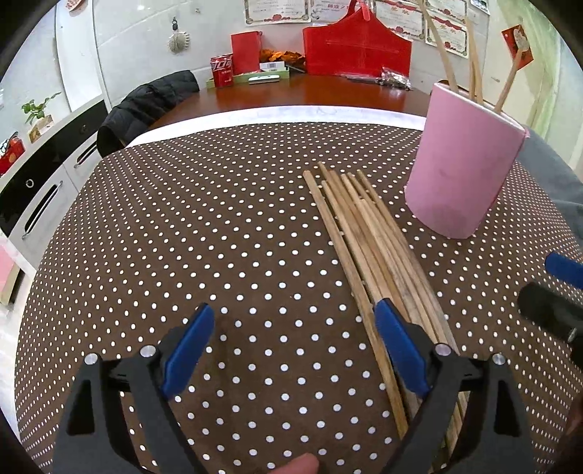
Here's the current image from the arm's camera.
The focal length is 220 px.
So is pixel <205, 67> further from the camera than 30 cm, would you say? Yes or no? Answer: yes
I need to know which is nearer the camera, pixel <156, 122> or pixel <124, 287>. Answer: pixel <124, 287>
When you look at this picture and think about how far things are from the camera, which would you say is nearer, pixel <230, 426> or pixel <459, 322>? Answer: pixel <230, 426>
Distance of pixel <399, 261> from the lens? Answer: 14.1 cm
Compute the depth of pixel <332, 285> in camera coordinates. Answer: 13.5 cm
